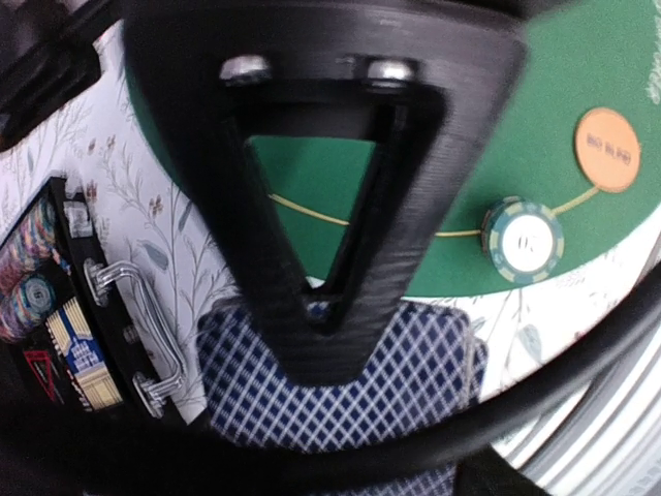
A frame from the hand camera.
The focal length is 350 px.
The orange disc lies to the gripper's right.
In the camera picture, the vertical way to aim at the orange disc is up.
